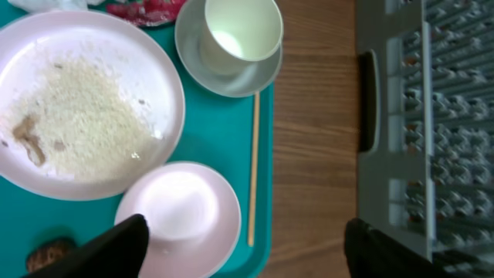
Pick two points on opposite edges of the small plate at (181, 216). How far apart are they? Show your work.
Physical span ≈ 12.1 cm
Edge pixels: (115, 219), (241, 219)
Span in pixels = 241 − 115 = 126 px
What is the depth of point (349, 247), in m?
0.093
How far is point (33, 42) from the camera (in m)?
0.237
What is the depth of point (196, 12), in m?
0.262
